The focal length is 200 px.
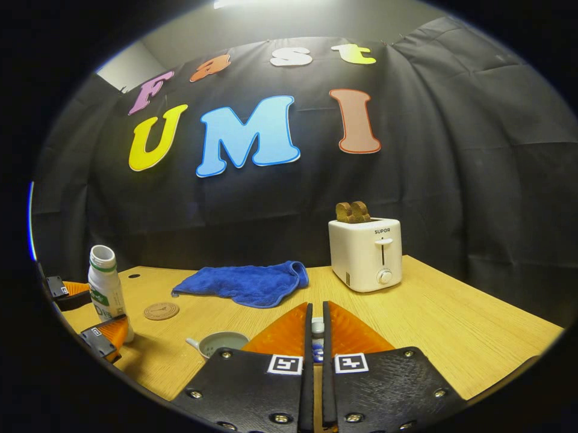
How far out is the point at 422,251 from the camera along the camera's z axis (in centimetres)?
60.1

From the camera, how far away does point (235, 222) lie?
64.8cm

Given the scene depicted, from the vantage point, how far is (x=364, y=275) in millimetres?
351

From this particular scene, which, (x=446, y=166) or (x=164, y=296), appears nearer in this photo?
(x=164, y=296)

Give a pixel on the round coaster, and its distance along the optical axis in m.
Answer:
(161, 311), 0.315 m

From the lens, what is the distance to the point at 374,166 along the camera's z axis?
612 millimetres

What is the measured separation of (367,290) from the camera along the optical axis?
35.3cm

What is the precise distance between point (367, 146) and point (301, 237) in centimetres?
42.2

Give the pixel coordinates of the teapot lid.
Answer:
[317, 343]

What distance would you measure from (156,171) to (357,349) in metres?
0.87

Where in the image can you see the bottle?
(106,288)

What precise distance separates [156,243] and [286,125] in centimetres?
71.9

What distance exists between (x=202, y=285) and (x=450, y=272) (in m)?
0.86

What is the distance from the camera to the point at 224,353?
2.44 inches

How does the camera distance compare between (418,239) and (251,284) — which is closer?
(251,284)

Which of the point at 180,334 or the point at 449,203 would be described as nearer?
the point at 180,334

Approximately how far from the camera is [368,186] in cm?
61.8

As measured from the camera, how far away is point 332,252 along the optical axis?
0.56m

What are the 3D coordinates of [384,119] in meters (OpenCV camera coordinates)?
(0.337, -0.418, 0.593)

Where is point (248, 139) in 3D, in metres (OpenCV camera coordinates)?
(-0.139, -0.297, 0.621)
